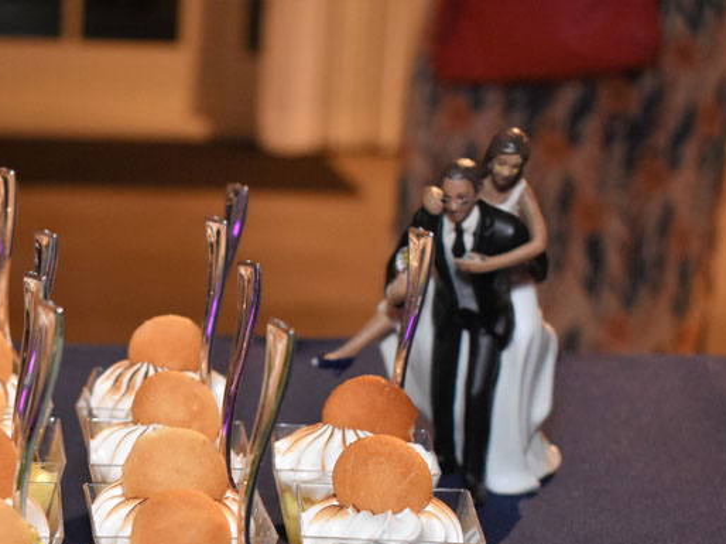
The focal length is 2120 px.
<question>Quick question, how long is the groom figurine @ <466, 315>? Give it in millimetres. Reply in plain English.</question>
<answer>The maximum extent of the groom figurine @ <466, 315> is roughly 143 millimetres.</answer>
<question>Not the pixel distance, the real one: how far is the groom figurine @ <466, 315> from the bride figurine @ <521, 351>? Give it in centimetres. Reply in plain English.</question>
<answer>The Euclidean distance from the groom figurine @ <466, 315> to the bride figurine @ <521, 351> measures 3.0 centimetres.</answer>
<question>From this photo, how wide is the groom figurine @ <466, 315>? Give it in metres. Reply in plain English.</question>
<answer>Measured across, the groom figurine @ <466, 315> comes to 0.055 metres.</answer>
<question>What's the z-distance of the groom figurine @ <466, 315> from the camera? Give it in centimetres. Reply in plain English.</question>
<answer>Seen from the camera, the groom figurine @ <466, 315> lies at a depth of 90.2 centimetres.</answer>
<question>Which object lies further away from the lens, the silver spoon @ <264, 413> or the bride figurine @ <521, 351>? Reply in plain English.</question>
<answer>Out of the silver spoon @ <264, 413> and the bride figurine @ <521, 351>, the one further from the camera is the bride figurine.</answer>
